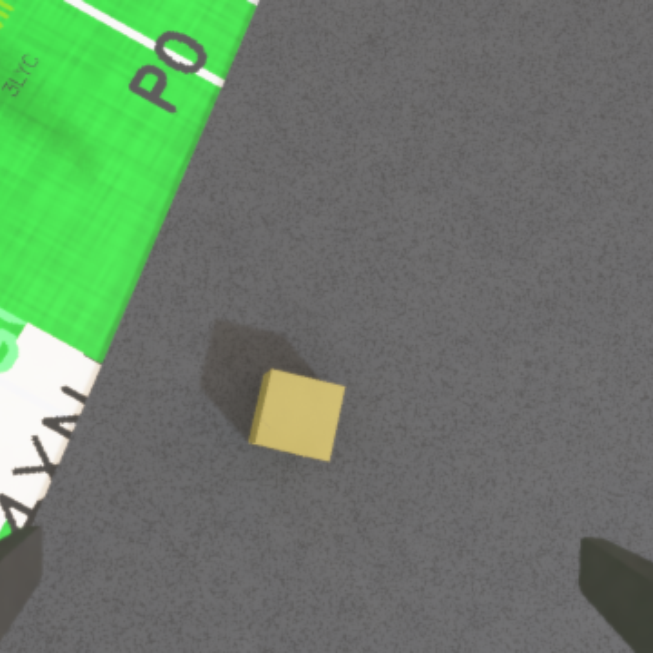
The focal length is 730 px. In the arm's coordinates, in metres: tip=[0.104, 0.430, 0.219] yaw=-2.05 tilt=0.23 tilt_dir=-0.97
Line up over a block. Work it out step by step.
Block: at (296, 414)
Where the gripper would land: (244, 493)
Gap right in the image ≈ 0.016 m
Gap up in the image ≈ 0.030 m
Image right, in the arm's axes = (cos(yaw), sin(yaw)) = (cos(-2.05), sin(-2.05)) = (-0.461, -0.887)
Image up, in the arm's axes = (-sin(yaw), cos(yaw)) = (0.887, -0.461)
Move = gap right × image right + gap up × image up = 0.016 × (-0.461, -0.887) + 0.030 × (0.887, -0.461) = (0.019, -0.028) m
Target = tip + move = (0.104, 0.430) + (0.019, -0.028) = (0.123, 0.402) m
Distance to move = √(0.019² + (-0.028)²) = 0.034 m
Lined up before the move (within 0.02 m)? 0.034 ≥ 0.02, so no
